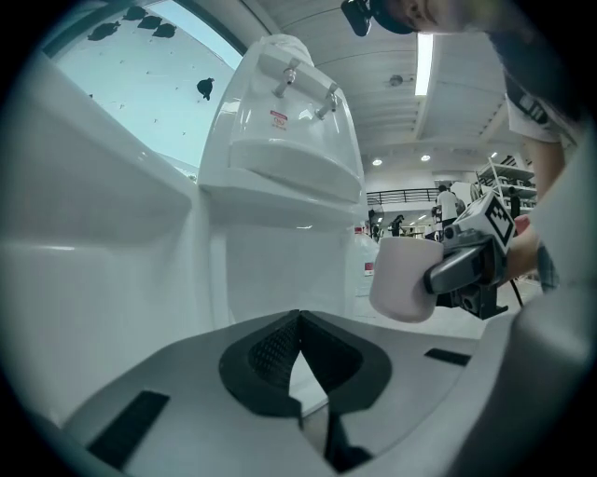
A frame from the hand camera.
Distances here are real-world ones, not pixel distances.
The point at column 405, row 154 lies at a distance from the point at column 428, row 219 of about 398.9 cm.
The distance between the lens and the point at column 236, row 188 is 13.8 cm.
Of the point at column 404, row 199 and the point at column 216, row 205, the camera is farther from the point at column 404, row 199.
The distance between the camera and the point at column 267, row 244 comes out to 20.6 cm.
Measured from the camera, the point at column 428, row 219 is 613.8 cm away.
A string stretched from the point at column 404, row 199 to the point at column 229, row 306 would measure 918.7 cm.
